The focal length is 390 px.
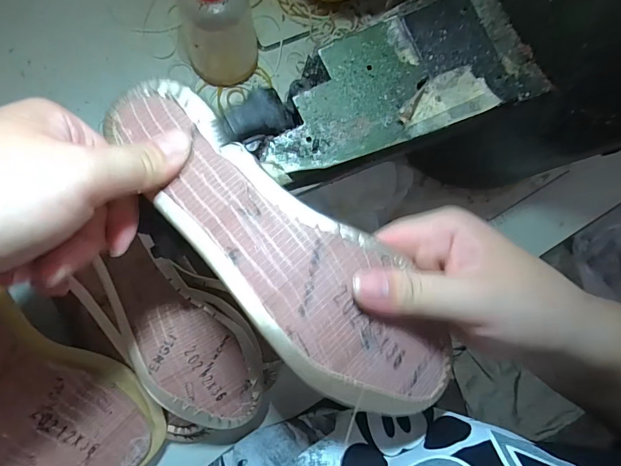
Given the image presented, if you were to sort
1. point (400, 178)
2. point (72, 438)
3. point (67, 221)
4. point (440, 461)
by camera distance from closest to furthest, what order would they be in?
1. point (67, 221)
2. point (440, 461)
3. point (72, 438)
4. point (400, 178)

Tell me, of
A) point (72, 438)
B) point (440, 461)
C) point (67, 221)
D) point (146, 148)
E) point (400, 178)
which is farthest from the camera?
point (400, 178)

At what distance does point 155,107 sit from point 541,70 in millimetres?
220

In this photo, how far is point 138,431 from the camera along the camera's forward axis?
313 mm

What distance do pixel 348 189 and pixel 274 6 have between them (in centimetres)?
20.4

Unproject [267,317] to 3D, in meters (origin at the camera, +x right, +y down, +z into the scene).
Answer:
(-0.020, 0.039, 0.179)

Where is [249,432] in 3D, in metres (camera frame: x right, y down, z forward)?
(-0.056, 0.185, 0.364)

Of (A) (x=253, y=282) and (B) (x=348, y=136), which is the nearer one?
(A) (x=253, y=282)

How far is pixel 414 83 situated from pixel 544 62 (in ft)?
0.262

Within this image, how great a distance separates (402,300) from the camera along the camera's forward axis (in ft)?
0.595

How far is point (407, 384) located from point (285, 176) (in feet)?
0.417

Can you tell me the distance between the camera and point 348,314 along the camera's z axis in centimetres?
18.5

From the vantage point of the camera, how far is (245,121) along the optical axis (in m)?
0.190

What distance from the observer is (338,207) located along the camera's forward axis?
1.236 feet

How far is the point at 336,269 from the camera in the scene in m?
0.186

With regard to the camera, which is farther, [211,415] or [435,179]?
[435,179]

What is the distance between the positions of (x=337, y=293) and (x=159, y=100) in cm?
13.0

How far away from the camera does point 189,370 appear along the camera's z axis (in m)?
0.294

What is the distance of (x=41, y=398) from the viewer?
27.2 cm

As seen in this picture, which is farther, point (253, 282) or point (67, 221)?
point (253, 282)

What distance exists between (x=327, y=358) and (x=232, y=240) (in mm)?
71

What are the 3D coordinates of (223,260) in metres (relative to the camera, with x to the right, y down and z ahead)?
(-0.041, 0.013, 0.184)

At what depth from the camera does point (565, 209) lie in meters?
0.442
